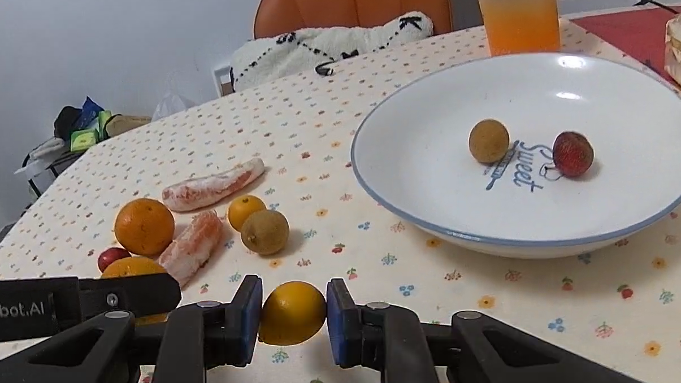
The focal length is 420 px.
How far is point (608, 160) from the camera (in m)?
0.195
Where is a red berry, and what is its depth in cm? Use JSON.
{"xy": [572, 152], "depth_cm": 19.1}
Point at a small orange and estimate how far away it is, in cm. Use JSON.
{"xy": [144, 223], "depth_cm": 27.1}
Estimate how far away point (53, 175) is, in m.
2.012
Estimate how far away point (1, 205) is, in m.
2.289
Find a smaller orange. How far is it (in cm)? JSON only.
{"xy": [245, 205], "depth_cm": 26.2}
